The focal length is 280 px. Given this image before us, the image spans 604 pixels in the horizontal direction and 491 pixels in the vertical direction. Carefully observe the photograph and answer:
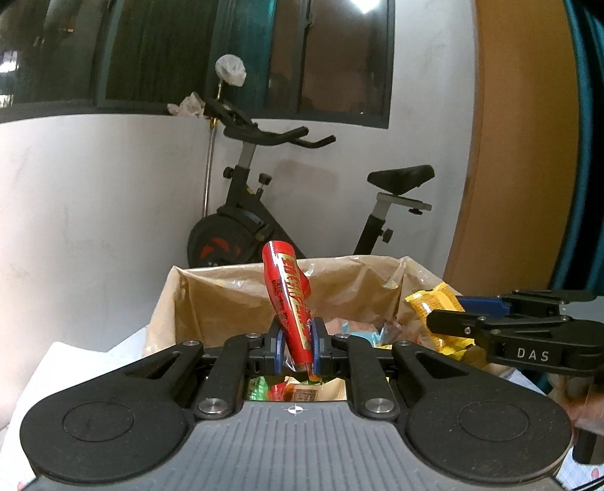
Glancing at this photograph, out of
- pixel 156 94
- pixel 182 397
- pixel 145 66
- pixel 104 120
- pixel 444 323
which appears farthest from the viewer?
pixel 156 94

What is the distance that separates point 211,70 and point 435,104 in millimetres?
1174

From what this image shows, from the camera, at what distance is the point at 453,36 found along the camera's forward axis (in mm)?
791

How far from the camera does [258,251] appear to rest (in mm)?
1145

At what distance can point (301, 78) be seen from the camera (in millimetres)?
1260

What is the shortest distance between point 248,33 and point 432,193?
4.541 feet

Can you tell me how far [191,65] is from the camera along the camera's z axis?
3.918 feet

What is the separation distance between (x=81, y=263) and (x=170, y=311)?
2.989 ft

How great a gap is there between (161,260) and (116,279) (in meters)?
0.26

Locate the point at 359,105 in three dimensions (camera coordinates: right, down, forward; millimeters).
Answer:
(284, -659, 1148)

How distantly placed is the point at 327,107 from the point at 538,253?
3.606ft

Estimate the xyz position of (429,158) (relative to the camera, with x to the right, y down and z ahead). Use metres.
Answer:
(0.541, -0.373, 1.026)

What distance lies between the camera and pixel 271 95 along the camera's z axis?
54.10 inches

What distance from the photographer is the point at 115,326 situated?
1011 mm

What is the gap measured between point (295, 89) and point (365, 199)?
68.7 centimetres

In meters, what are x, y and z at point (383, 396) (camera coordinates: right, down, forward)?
(0.022, 0.036, 0.061)

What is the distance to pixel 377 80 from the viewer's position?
3.498 ft

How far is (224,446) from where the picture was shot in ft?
0.15

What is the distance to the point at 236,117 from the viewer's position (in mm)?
1072

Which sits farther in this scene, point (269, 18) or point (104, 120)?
point (269, 18)

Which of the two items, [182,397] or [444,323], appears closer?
[182,397]

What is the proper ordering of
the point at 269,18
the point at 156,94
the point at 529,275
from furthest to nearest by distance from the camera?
the point at 269,18
the point at 156,94
the point at 529,275

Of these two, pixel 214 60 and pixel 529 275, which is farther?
pixel 214 60
